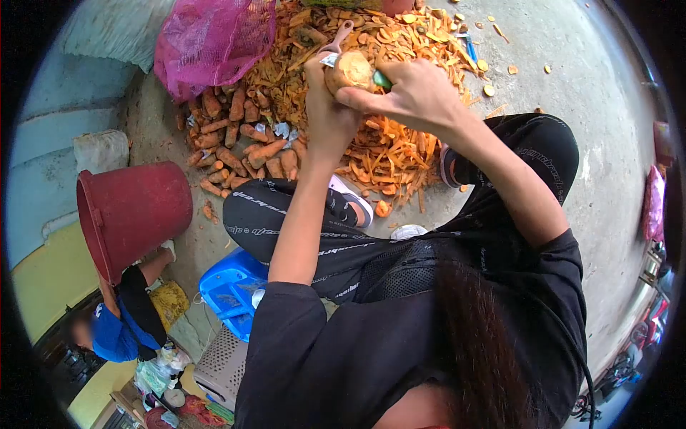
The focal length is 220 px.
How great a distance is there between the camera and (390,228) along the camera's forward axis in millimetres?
722

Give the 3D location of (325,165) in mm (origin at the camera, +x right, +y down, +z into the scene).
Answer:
(-22, -60, 261)

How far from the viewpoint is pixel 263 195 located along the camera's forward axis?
33.1 cm

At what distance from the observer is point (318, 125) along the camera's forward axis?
0.754 ft

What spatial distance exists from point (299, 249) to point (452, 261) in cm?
21.7

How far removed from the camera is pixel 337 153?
0.846 ft

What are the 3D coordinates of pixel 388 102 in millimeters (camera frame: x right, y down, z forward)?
(42, -109, 189)

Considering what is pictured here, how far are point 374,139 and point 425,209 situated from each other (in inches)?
11.11

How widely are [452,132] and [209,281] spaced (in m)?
0.62

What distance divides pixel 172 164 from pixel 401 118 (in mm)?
1104

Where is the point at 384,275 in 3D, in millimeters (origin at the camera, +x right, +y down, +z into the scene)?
(62, 92, 325)

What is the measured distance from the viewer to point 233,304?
55.9cm

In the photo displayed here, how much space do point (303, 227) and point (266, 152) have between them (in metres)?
0.49

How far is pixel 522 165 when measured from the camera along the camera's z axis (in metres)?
0.18

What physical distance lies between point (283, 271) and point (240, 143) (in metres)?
0.64

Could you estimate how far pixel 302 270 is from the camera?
301mm

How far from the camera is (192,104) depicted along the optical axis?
0.60 metres

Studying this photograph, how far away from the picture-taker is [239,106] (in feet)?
2.00
